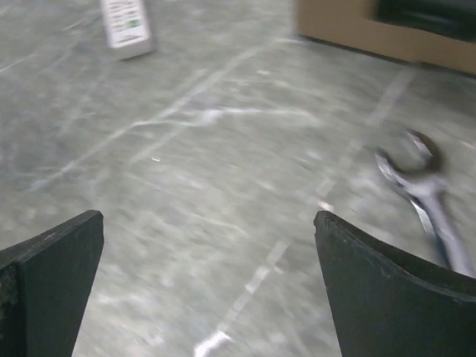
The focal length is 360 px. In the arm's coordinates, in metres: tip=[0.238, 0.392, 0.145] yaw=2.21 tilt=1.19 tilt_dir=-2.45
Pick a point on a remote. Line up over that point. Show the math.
Remote: at (114, 2)
Where the gripper would land: (237, 251)
Gap right in the image ≈ -0.110 m
Gap up in the image ≈ 0.225 m
Image right, in the arm's axes = (cos(yaw), sin(yaw)) = (cos(2.21), sin(2.21)) = (-0.597, 0.803)
Image up, in the arm's axes = (-sin(yaw), cos(yaw)) = (-0.803, -0.597)
Move = gap right × image right + gap up × image up = -0.110 × (-0.597, 0.803) + 0.225 × (-0.803, -0.597) = (-0.115, -0.223) m
Goal = tip + move = (0.238, 0.392) + (-0.115, -0.223) = (0.123, 0.169) m
Length of the move = √((-0.115)² + (-0.223)²) = 0.251 m
Lined up to begin with (within 0.02 m)? 0.251 ≥ 0.02, so no
